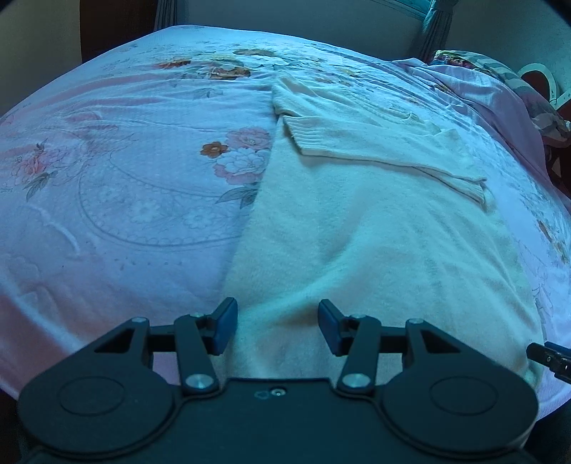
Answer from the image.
(1) how far is the pink flowered bedsheet seen at column 125, row 186 from the cream sweater seen at column 375, row 228 in real life
a. 5 cm
b. 24 cm
c. 2 cm
d. 11 cm
Solution: b.
(2) Which one is more distant from the lens: the spot at column 488, row 353 or the spot at column 237, row 120?
a. the spot at column 488, row 353
b. the spot at column 237, row 120
Solution: b.
(3) Find how much deeper the cream sweater seen at column 375, row 228 is than the spot at column 210, row 324 in this image.
a. 47 cm
b. 13 cm
c. 24 cm
d. 7 cm
Solution: b.
(4) The pink flowered bedsheet seen at column 125, row 186 vs the spot at column 408, row 121: is the first one nearer the camera?
a. Yes
b. No
Solution: a.
(5) From where this photo was taken, how far away is the spot at column 479, row 152?
a. 48 cm
b. 25 cm
Solution: a.
